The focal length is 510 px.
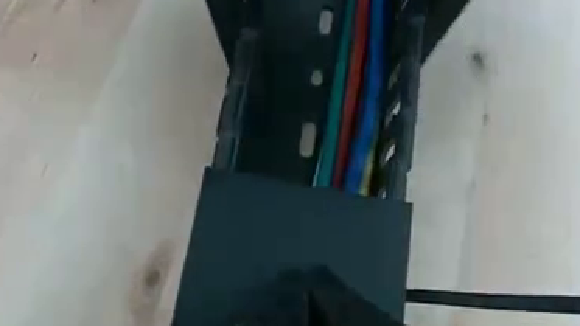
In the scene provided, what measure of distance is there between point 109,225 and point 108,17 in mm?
72

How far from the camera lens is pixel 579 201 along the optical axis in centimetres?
16.6

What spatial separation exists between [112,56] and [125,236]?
61 mm

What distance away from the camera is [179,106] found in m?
0.162

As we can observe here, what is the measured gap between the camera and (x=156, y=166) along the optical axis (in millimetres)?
154

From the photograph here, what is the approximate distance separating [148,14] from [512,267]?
143mm

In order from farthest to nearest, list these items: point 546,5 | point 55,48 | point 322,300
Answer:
point 546,5
point 55,48
point 322,300

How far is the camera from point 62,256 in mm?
142

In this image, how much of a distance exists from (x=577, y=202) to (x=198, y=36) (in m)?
0.135

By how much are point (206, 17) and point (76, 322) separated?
0.107 meters

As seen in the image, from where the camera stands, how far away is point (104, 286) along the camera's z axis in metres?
0.141

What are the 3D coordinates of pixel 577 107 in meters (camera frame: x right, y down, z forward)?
(0.096, -0.018, 0.177)

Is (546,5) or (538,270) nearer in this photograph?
(538,270)

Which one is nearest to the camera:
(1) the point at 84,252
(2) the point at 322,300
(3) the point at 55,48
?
(2) the point at 322,300

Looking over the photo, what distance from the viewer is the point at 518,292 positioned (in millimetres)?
154

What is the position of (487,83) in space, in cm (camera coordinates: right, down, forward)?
(6.6, -2.7, 17.7)

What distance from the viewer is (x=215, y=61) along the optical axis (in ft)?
0.555

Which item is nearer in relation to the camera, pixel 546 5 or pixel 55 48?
pixel 55 48

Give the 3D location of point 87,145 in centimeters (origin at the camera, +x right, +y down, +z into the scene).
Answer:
(-6.4, -0.6, 15.4)

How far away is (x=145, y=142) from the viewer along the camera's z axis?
15.7 cm

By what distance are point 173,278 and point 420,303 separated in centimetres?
7.4

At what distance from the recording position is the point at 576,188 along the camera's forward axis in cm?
16.7

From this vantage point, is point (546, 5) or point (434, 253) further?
point (546, 5)
